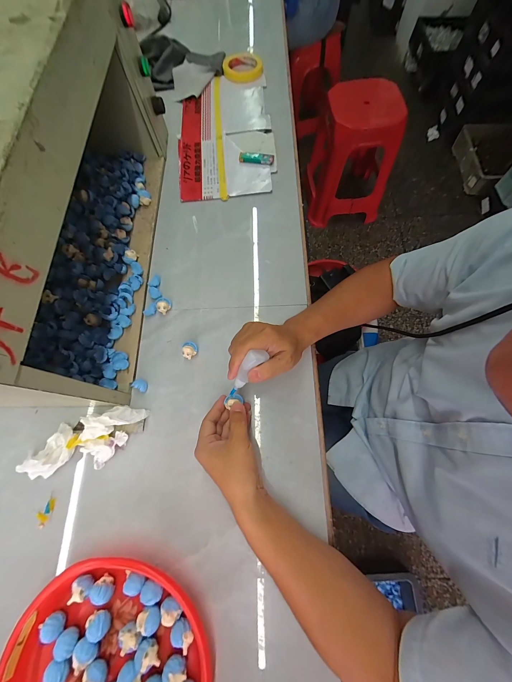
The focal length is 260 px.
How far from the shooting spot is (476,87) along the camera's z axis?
1.238 m

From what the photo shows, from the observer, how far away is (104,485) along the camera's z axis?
1.298 ft

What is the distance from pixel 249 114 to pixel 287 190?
311 mm

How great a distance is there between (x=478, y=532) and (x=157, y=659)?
395 mm

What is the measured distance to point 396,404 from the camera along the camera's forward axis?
40.5cm

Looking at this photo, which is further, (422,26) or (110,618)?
(422,26)

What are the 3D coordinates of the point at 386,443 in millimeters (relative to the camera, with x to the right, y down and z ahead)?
(216, 171, 428)

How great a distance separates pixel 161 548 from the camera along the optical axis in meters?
0.368

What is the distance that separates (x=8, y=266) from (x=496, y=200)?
1858 mm

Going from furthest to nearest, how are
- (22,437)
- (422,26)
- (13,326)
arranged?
1. (422,26)
2. (22,437)
3. (13,326)

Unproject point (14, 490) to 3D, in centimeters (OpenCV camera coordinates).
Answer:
(-37.7, 23.5, 40.3)

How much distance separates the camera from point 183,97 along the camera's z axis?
673 millimetres

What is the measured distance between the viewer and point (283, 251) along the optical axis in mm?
523

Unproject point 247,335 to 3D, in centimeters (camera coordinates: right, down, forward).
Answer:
(-1.2, -0.8, 36.1)

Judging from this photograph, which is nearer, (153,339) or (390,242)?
(153,339)

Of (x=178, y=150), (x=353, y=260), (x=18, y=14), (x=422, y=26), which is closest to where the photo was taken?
(x=18, y=14)

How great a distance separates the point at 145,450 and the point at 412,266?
20.08 inches

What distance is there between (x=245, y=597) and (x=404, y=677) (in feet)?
0.635

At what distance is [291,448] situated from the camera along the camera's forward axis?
41.0 cm

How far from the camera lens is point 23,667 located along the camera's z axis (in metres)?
0.324

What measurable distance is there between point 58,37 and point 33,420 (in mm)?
534

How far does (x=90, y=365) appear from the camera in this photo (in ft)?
1.437
